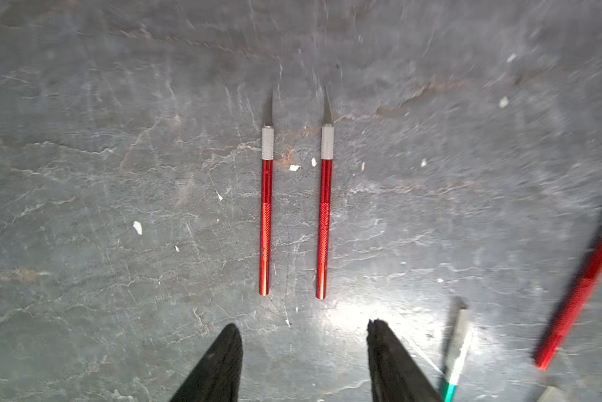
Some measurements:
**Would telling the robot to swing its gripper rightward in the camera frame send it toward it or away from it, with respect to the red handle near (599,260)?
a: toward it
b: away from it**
a

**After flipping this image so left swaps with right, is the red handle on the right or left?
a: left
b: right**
a

